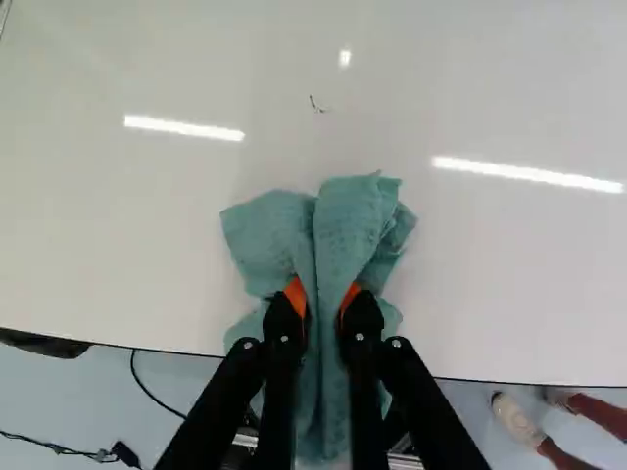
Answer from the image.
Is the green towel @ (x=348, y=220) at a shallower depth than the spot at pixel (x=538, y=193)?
yes
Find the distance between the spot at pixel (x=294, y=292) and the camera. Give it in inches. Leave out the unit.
6.0
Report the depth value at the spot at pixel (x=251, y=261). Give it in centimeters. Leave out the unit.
19.9
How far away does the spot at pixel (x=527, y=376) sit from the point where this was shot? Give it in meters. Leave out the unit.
0.223
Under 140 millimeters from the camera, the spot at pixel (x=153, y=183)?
no
